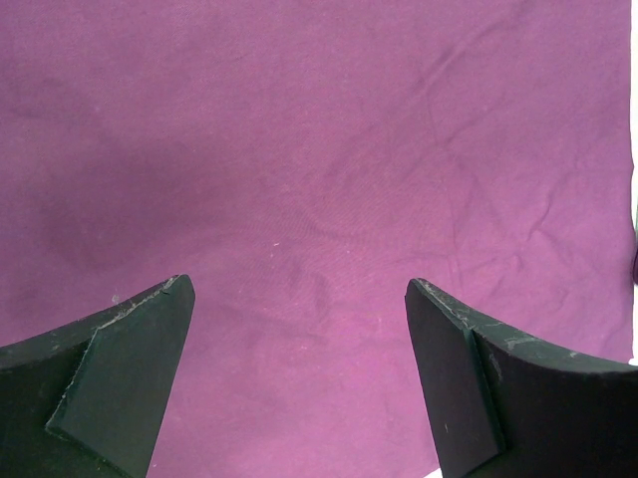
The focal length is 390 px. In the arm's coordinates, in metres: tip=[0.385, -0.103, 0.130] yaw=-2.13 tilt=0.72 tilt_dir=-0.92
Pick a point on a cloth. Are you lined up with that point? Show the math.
Cloth: at (304, 154)
Spot straight below the gripper: (253, 232)
Gap right in the image ≈ 0.034 m
Gap up in the image ≈ 0.048 m
Image right, in the arm's axes = (cos(yaw), sin(yaw)) = (cos(-2.13), sin(-2.13)) = (-0.531, -0.848)
Image up, in the arm's axes = (-sin(yaw), cos(yaw)) = (0.848, -0.531)
Move = gap right * image right + gap up * image up = 0.034 * (-0.531, -0.848) + 0.048 * (0.848, -0.531) = (0.023, -0.054) m
Goal = tip + move = (0.385, -0.103) + (0.023, -0.054) = (0.408, -0.157) m
Distance to move = sqrt(0.023^2 + (-0.054)^2) = 0.059 m
Lined up (within 0.02 m)? 0.059 >= 0.02, so no
